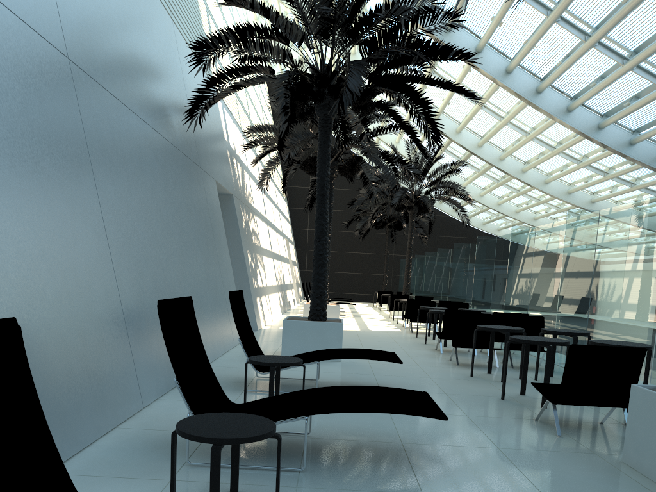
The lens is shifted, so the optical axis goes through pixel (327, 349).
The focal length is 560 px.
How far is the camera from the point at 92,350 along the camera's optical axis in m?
4.57

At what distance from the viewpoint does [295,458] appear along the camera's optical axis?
4.21 metres

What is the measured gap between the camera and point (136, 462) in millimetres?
3946

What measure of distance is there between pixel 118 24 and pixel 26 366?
6.19 metres

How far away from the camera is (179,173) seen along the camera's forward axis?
27.7ft

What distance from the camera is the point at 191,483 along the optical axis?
3607 millimetres

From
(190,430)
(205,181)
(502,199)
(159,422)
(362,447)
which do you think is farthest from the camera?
(502,199)

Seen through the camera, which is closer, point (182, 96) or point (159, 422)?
point (159, 422)

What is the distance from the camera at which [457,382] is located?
784 centimetres

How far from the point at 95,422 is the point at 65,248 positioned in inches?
54.7

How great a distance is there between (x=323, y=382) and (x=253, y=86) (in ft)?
65.7

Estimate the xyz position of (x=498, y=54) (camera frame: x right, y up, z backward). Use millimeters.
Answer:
(4495, 7817, -14760)

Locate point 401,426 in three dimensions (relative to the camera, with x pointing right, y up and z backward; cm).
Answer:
(69, -73, -528)

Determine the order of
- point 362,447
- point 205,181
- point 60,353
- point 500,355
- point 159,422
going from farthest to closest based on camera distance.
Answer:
point 500,355
point 205,181
point 159,422
point 362,447
point 60,353

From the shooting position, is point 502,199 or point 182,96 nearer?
point 182,96

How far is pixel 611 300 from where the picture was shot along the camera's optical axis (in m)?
8.33

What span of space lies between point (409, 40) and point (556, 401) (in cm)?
548

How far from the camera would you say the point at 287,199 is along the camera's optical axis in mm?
33502

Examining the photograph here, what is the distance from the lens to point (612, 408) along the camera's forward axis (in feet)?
18.4

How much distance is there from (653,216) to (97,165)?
6.77 metres

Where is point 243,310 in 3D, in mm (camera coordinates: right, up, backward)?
(-1072, 503, -7105)

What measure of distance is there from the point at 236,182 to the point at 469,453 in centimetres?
1125

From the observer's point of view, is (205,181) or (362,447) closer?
(362,447)
